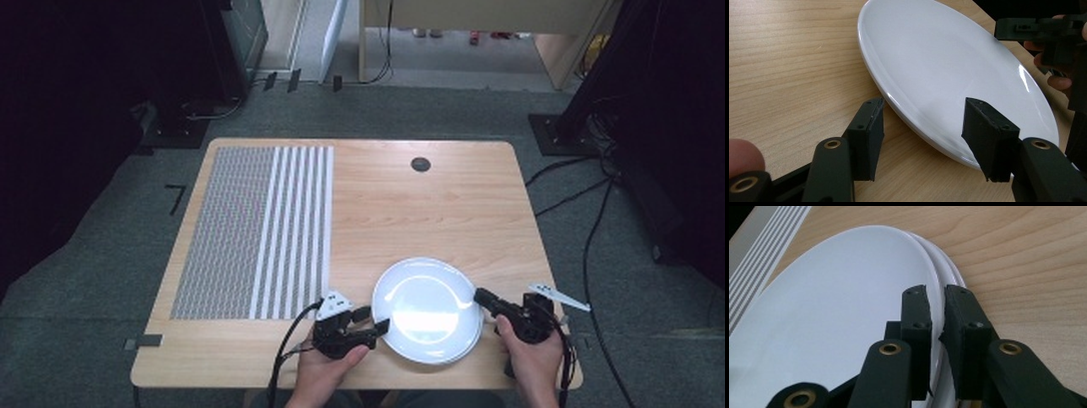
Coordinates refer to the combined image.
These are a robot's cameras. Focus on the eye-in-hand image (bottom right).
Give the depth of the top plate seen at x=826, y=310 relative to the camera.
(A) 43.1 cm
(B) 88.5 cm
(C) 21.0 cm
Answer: C
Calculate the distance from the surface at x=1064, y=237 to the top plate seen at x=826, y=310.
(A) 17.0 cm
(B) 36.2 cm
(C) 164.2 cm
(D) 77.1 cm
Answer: A
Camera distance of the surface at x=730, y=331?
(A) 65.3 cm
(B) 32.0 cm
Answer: B
